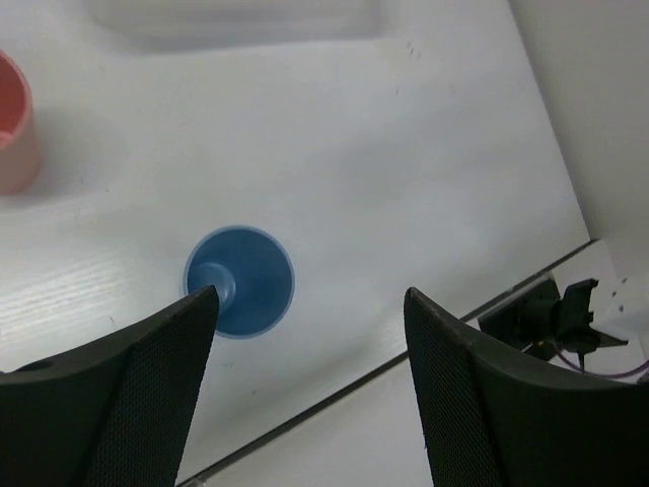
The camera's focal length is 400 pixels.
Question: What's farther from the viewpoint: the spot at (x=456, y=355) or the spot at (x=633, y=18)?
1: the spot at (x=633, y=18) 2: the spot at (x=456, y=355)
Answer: 1

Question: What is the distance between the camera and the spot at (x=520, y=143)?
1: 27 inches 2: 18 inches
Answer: 1

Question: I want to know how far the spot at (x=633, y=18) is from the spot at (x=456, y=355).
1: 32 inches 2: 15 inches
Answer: 1

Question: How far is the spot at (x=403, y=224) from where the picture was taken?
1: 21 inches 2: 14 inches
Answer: 1

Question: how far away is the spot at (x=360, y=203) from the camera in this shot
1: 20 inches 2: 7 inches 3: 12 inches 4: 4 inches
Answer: 1

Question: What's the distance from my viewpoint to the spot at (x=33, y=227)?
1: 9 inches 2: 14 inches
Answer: 2

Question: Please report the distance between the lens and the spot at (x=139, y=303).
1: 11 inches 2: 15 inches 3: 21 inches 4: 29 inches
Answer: 2

